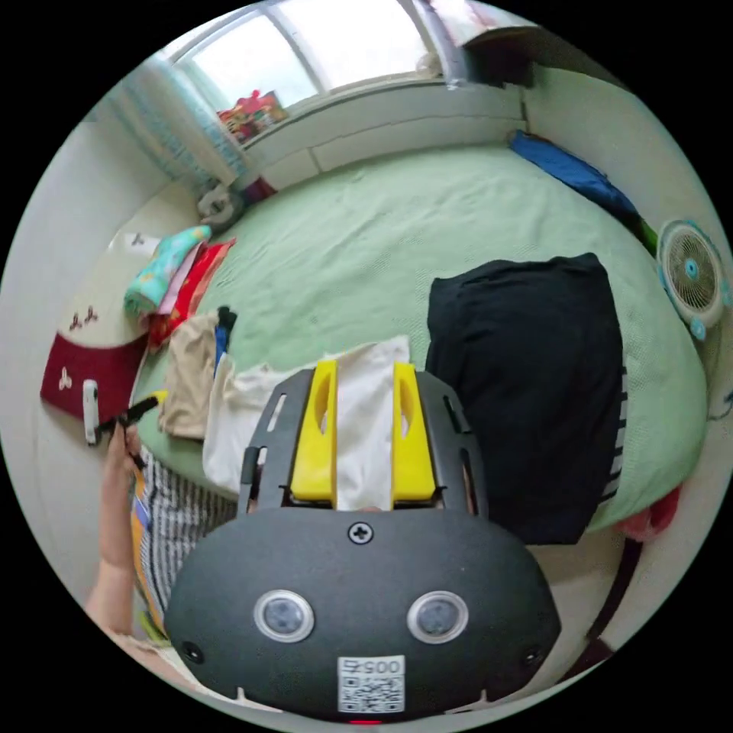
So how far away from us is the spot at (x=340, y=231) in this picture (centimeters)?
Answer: 58.5 centimeters
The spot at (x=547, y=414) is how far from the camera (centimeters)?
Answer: 18.7 centimeters
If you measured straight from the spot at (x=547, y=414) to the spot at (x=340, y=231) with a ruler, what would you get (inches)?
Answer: 27.3 inches
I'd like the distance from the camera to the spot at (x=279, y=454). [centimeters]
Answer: 6.8 centimeters
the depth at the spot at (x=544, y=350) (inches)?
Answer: 8.0 inches
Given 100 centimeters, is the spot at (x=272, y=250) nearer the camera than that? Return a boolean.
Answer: true
